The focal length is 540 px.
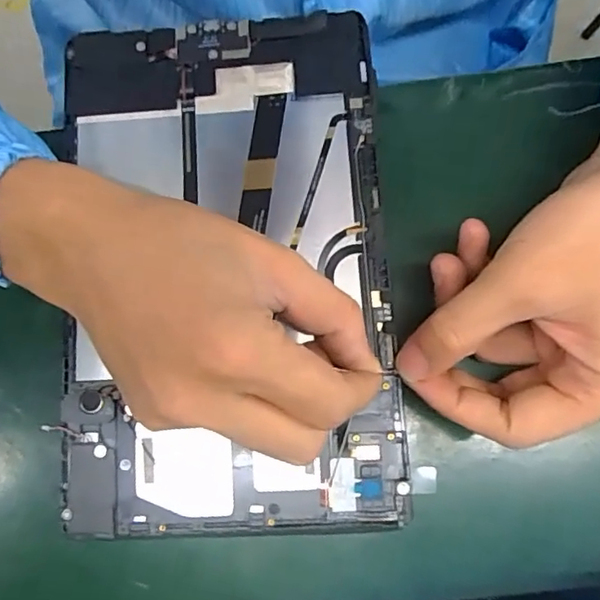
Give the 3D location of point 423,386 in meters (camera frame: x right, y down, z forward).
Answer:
(0.050, 0.036, 0.235)

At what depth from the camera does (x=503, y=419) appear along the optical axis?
0.223 metres

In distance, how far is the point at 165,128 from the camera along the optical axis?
0.334 m

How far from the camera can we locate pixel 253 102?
0.265 m

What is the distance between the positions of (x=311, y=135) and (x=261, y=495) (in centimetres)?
16.8

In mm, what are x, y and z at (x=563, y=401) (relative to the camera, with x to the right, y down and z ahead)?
(97, 38, 214)

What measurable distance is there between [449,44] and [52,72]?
0.329m

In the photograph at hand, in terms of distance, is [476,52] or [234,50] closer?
[234,50]

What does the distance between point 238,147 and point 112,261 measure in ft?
0.343

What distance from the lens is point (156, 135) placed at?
33.4 cm

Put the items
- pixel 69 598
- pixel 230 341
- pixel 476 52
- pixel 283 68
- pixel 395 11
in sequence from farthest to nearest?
1. pixel 69 598
2. pixel 476 52
3. pixel 395 11
4. pixel 283 68
5. pixel 230 341

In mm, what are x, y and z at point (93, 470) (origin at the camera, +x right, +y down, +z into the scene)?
(-91, 75, 226)

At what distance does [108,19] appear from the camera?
1.119 feet

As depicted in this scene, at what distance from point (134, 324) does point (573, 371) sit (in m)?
0.162

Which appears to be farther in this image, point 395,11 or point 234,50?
point 395,11

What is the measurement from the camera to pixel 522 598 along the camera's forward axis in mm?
249

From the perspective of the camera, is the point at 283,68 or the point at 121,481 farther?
the point at 283,68

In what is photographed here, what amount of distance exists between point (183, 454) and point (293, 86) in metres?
0.182

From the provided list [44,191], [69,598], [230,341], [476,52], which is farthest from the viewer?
[69,598]

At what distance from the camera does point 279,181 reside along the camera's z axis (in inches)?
10.19

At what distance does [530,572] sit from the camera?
0.261 meters

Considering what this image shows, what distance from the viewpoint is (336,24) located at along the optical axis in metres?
0.271

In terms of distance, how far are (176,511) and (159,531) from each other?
11mm
